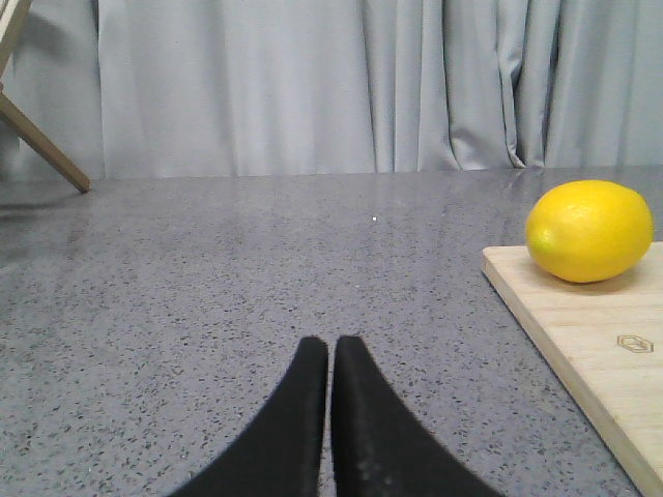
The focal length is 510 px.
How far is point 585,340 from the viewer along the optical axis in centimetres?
27.0

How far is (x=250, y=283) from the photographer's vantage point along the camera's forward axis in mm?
388

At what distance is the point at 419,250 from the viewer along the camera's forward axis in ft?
1.450

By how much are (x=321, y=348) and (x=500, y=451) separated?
0.158 meters

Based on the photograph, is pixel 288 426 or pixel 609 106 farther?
pixel 609 106

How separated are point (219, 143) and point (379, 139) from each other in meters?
0.221

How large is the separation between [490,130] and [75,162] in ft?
1.847

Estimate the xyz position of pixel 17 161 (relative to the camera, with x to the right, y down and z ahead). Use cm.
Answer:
(-43.3, -9.2, 70.8)

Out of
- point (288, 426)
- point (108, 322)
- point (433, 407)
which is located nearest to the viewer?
point (288, 426)

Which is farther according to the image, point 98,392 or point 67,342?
point 67,342

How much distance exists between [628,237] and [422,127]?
0.409 m

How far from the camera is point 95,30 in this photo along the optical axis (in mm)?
651

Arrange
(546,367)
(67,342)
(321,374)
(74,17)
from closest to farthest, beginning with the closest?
(321,374)
(546,367)
(67,342)
(74,17)

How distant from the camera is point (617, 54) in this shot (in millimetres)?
685

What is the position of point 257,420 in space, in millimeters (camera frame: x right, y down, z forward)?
(-11, 28, 76)

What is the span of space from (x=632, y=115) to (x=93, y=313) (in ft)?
2.362

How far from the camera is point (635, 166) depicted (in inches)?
27.65

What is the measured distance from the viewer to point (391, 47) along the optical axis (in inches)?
25.94

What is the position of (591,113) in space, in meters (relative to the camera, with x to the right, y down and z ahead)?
(0.351, -0.155, 0.700)

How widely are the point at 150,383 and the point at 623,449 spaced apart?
0.743ft

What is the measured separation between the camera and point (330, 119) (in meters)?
0.690

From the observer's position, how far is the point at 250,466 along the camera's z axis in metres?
0.064
